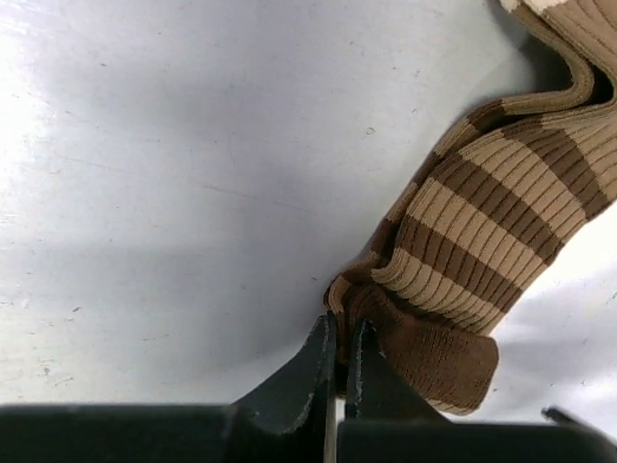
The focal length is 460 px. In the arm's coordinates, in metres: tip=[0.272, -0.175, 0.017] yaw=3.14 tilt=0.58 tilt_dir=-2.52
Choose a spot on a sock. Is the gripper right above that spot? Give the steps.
Sock: pixel (497, 210)
Going straight down, the gripper lands at: (340, 315)
Gap right in the image: about 0.056 m
Gap up in the image: about 0.030 m
Image right, in the arm's axes = (cos(yaw), sin(yaw)) = (cos(3.14), sin(3.14)) = (-1.000, 0.002)
Image up, in the arm's axes = (-sin(yaw), cos(yaw)) = (-0.002, -1.000)
Move = gap right * image right + gap up * image up = 0.056 * (-1.000, 0.002) + 0.030 * (-0.002, -1.000) = (-0.056, -0.030) m
Target = tip + move = (0.272, -0.175) + (-0.056, -0.030) = (0.216, -0.205) m
Distance to move = sqrt((-0.056)^2 + (-0.030)^2) = 0.064 m
Lined up (within 0.02 m)? 0.064 >= 0.02, so no
